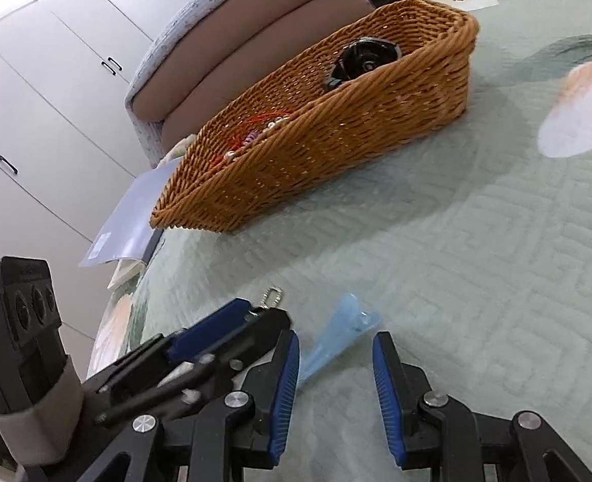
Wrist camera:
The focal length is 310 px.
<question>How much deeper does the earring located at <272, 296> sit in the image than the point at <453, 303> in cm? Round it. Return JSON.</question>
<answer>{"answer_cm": 8}</answer>
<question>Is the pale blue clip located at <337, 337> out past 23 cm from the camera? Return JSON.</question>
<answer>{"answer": false}</answer>
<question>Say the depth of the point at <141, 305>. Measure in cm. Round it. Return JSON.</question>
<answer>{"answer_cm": 35}</answer>
